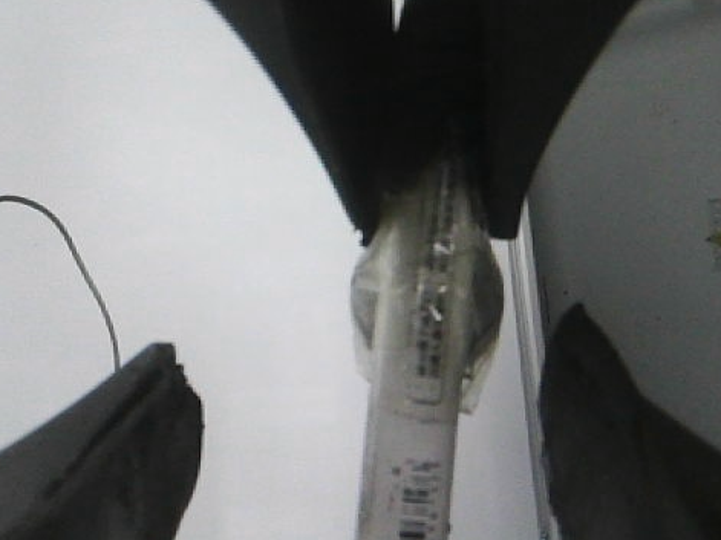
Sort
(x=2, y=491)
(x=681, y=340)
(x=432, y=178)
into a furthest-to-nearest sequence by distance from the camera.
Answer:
(x=681, y=340) > (x=432, y=178) > (x=2, y=491)

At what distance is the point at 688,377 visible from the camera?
40.53 inches

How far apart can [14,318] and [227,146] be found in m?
0.120

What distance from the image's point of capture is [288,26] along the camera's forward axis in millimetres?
95

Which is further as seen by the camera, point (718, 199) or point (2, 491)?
point (718, 199)

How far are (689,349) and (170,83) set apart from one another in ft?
2.917

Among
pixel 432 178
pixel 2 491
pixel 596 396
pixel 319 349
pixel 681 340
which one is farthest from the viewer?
pixel 681 340

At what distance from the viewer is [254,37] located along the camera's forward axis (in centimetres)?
10.3

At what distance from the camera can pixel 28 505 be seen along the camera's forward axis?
0.243 ft

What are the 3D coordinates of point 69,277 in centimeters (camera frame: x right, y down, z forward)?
(-12.5, 0.3, 32.8)

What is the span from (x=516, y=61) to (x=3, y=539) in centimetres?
7.7

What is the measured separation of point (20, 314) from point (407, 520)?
0.813 feet

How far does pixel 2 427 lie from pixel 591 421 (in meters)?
0.275

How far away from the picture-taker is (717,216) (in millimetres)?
1040

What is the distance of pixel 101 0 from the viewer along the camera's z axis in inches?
13.74

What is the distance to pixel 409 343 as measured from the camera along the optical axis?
125mm

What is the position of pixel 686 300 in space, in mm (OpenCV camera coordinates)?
(451, 42, 1044)

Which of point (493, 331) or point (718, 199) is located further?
point (718, 199)

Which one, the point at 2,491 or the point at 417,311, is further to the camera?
the point at 417,311

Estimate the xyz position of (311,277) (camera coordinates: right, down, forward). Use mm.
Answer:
(-24, 4, 368)

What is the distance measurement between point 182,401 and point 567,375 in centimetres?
5.8

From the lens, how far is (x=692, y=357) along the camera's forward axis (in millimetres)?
1030

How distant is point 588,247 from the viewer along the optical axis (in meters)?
1.114
